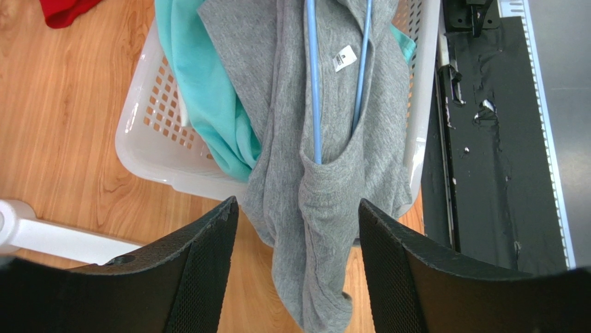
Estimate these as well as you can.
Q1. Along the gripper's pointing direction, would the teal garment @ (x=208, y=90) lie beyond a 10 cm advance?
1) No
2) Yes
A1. 2

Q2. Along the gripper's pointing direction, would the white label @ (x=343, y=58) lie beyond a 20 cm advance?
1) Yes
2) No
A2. 2

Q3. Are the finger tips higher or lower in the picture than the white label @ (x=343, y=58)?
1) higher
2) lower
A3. 2

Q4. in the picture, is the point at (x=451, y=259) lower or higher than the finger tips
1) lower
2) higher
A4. 1

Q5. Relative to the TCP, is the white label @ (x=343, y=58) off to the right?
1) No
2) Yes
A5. 2

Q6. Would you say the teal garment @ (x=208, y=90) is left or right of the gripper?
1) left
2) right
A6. 1

